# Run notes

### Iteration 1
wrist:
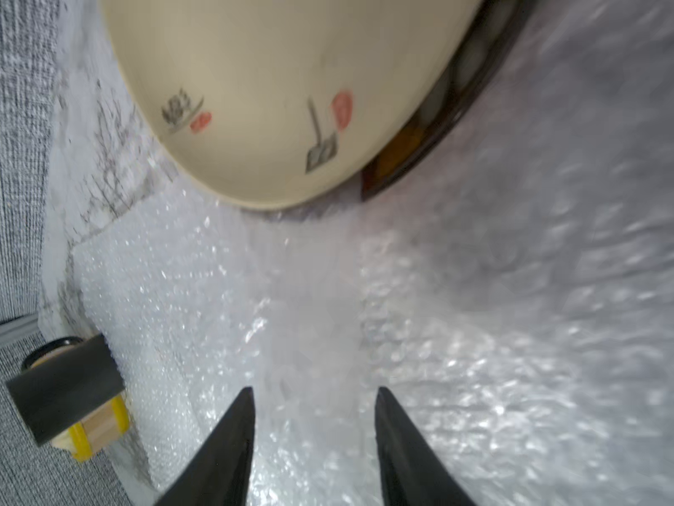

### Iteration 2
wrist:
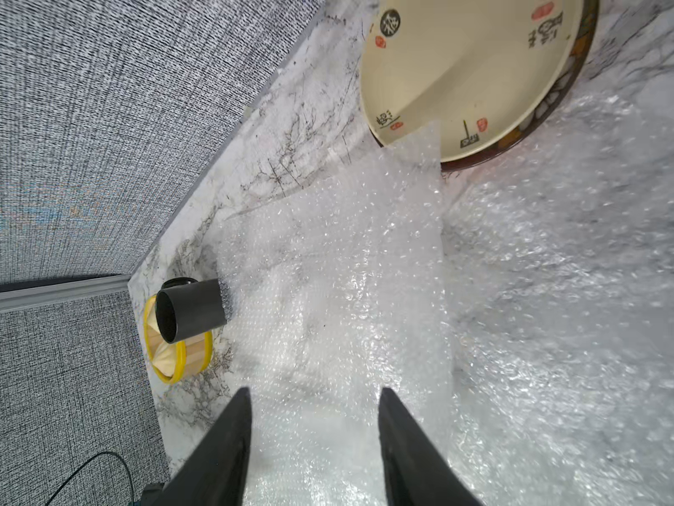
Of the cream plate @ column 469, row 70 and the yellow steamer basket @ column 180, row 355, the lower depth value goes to the cream plate.
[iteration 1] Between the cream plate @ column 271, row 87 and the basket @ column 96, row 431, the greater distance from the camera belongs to the basket.
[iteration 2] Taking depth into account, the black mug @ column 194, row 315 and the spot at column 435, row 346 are 348 mm apart.
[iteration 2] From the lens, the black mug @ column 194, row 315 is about 425 mm away.
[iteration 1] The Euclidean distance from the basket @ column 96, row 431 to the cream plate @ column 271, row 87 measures 524 mm.
